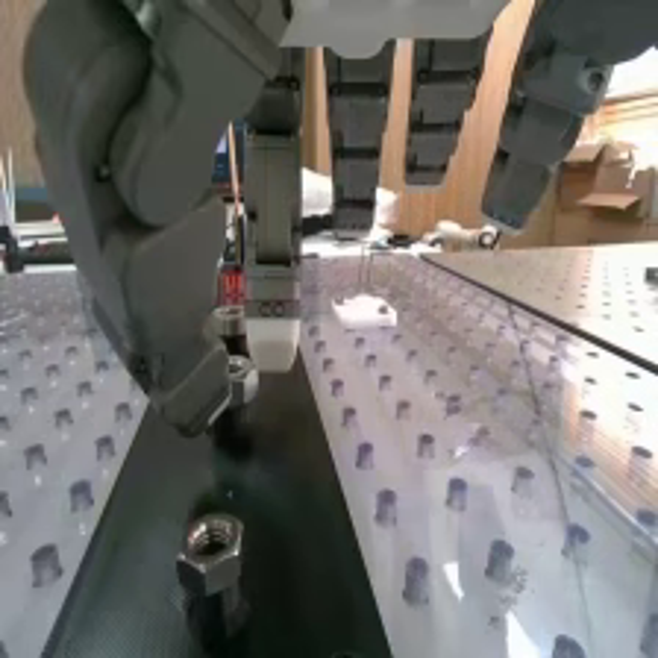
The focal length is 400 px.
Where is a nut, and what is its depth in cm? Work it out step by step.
Position in the image: (210, 562)
Edges: (180, 555), (239, 555)
Apparent span = 239 - 180 = 59 px
Real span ~ 1.2 cm
Depth = focal length * real span / apparent span = 400 * 1.2 / 59 = 8.1 cm
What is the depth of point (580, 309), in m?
0.308
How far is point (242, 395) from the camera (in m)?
0.141
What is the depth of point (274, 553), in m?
0.099
